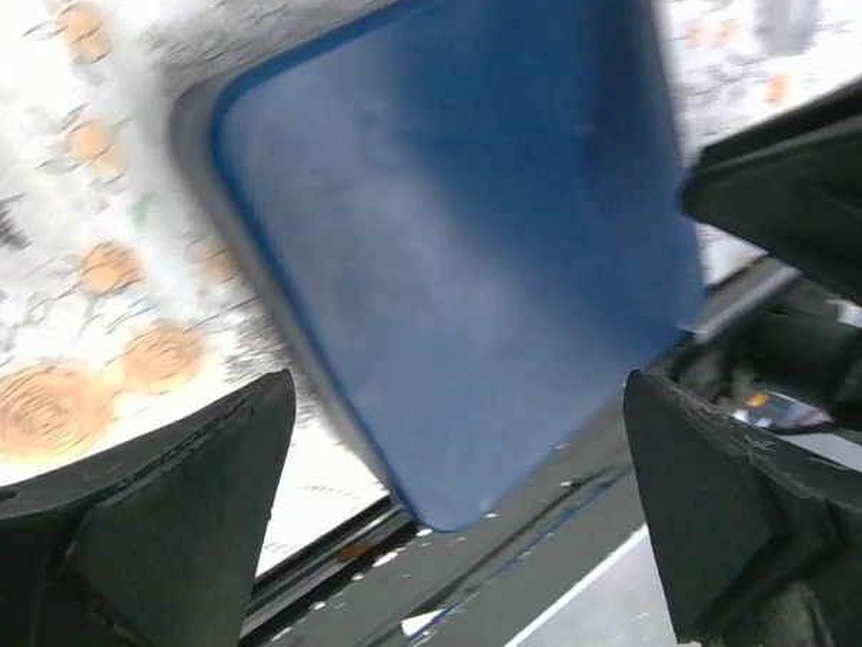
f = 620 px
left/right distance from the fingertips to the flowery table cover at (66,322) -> Looks like 0.140 m left.
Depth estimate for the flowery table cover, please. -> Looks like 0.213 m.
